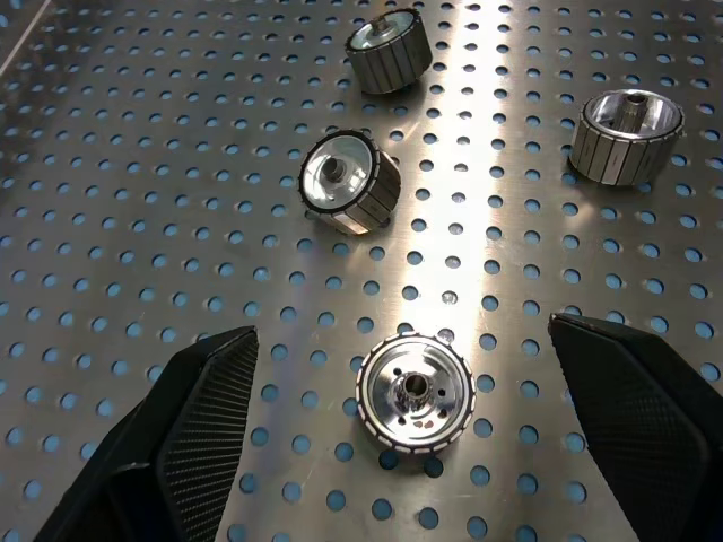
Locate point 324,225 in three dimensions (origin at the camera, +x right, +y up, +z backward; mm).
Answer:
(-17, 23, -208)

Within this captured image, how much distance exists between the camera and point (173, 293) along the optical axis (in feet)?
0.660

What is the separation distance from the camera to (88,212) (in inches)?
8.82

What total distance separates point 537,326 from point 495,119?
111 millimetres

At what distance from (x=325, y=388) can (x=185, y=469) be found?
0.112m

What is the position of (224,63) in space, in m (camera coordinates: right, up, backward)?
(-0.081, 0.125, -0.263)

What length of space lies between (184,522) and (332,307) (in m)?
0.129

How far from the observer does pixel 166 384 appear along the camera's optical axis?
7.5cm

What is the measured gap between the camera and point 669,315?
0.587ft

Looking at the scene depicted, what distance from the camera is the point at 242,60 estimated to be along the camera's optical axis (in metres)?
0.262

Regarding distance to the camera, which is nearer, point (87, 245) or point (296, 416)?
point (296, 416)

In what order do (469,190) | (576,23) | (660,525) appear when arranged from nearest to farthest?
(660,525), (469,190), (576,23)

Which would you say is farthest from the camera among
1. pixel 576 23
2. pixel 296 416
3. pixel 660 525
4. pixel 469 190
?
pixel 576 23

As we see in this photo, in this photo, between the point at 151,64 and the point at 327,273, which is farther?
the point at 151,64

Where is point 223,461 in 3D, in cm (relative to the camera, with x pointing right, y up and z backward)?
(-2.5, -3.3, -8.0)

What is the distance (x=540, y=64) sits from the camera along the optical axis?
23.5 centimetres

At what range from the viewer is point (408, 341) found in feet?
0.521

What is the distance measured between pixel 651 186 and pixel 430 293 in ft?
0.375

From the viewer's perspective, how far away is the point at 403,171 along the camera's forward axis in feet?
0.709

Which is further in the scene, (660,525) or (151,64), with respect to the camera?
(151,64)

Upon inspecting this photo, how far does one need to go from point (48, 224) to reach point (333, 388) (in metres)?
0.169

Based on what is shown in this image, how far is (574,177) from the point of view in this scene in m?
0.208

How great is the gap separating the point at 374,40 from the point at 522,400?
18.3cm
